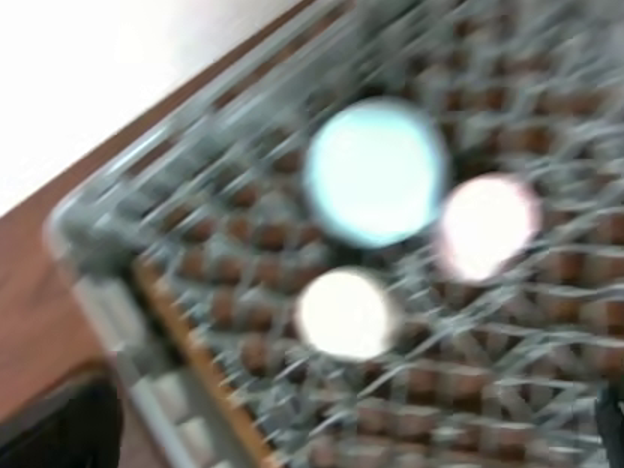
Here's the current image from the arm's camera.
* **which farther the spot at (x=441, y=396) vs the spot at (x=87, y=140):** the spot at (x=87, y=140)
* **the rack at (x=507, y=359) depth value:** 39.3 cm
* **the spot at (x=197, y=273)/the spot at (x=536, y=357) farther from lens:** the spot at (x=197, y=273)
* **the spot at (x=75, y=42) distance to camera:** 42.0 cm
